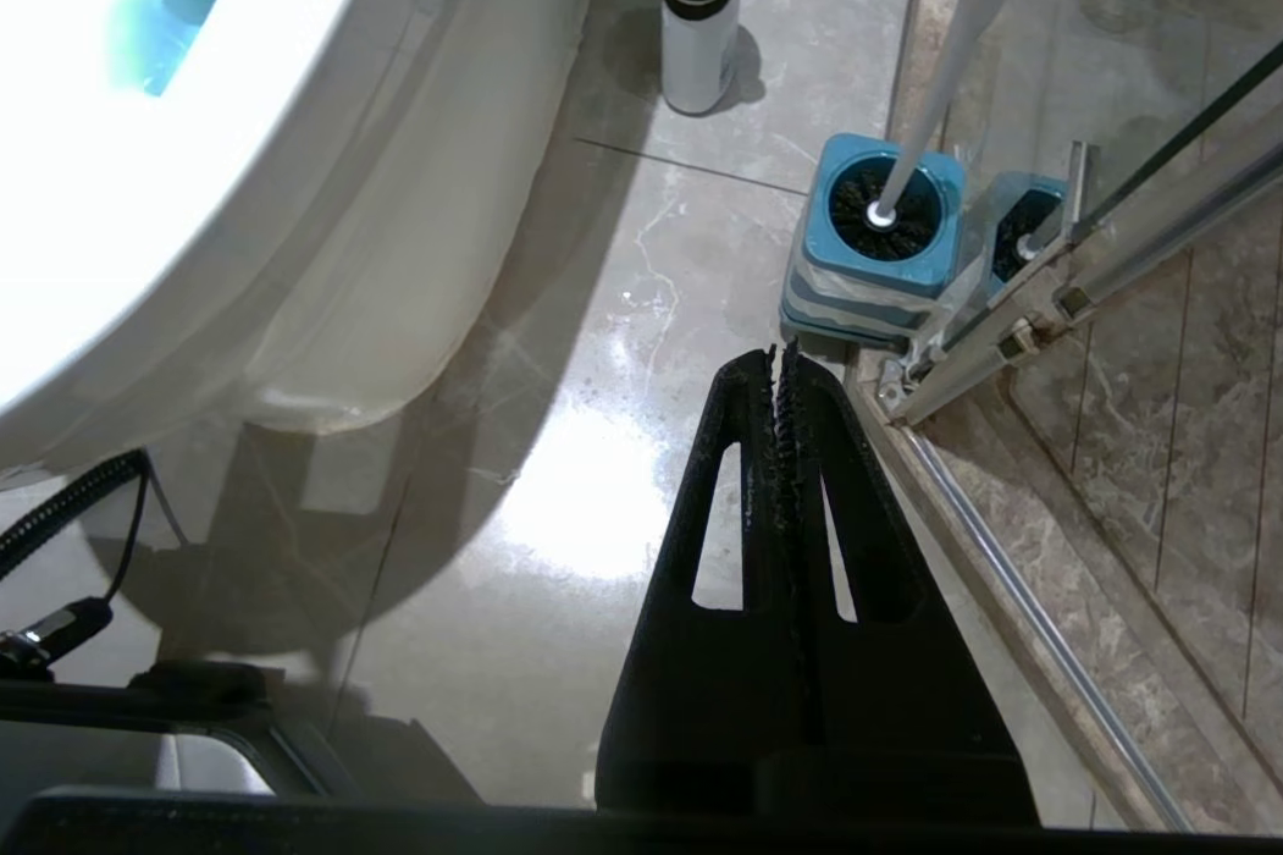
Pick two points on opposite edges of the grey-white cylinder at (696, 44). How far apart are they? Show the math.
True size ≈ 6.1 cm
Edge pixels: (662, 44), (734, 46)
Size in pixels = √((734 - 662)² + (46 - 44)²) = 72 px
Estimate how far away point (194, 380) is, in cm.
34.8
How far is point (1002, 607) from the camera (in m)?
0.612
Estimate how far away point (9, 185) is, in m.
0.431
